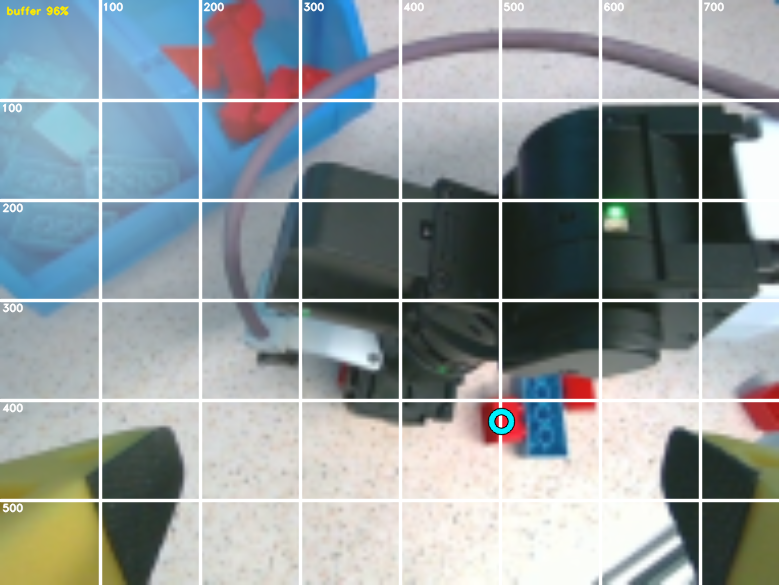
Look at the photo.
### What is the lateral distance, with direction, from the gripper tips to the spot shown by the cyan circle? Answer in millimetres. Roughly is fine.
58 mm to the right.

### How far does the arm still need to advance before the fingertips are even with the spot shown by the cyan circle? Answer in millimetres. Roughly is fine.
Around 211 mm.

